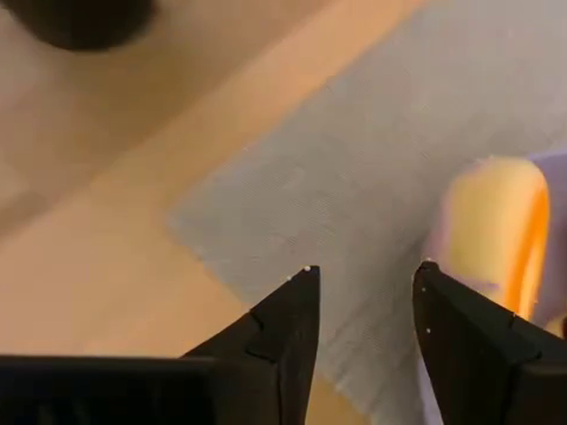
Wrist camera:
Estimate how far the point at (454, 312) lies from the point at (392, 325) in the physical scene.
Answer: 10.4 cm
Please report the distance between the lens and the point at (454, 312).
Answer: 7.2 cm
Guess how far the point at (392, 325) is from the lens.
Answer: 17.0 cm
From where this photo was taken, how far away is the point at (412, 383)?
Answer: 16.4 cm
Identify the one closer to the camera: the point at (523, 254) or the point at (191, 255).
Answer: the point at (523, 254)
